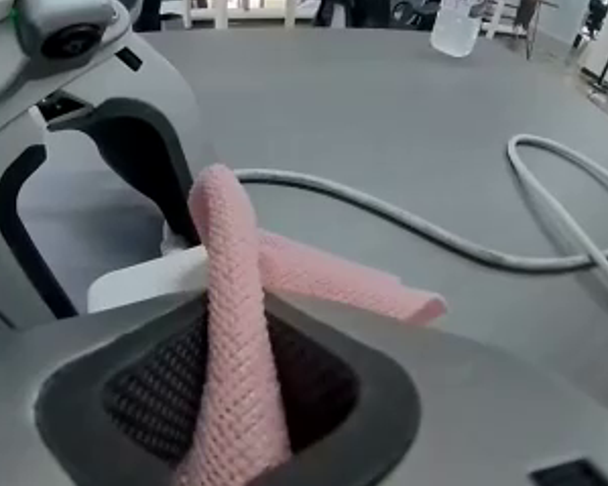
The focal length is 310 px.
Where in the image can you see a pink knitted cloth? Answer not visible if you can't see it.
(236, 371)
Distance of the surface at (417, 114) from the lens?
I'd estimate 29.4cm.
